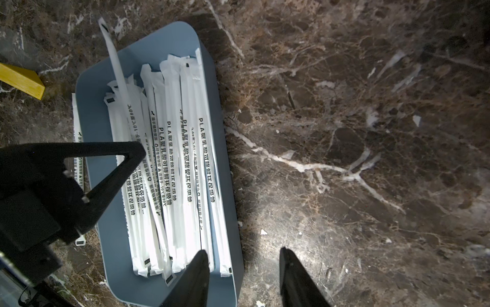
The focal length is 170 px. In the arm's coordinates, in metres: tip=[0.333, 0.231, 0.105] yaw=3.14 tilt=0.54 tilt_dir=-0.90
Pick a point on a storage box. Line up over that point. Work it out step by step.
Storage box: at (176, 40)
Where the gripper would land: (274, 205)
Offset right in the picture ≈ -0.096 m
Offset up in the picture ≈ 0.159 m
Picture right, in the arm's axes = (cos(yaw), sin(yaw)) = (cos(3.14), sin(3.14)) = (-1.000, 0.002)
Picture up, in the arm's axes = (-sin(yaw), cos(yaw)) = (-0.002, -1.000)
Move = offset right × picture right + offset up × picture up = -0.096 × (-1.000, 0.002) + 0.159 × (-0.002, -1.000) = (0.096, -0.159) m
Target = tip + move = (0.333, 0.231) + (0.096, -0.159) = (0.429, 0.072) m
Length of the move = √(0.096² + (-0.159)²) = 0.186 m
Already lined up (within 0.02 m)? 0.186 ≥ 0.02, so no
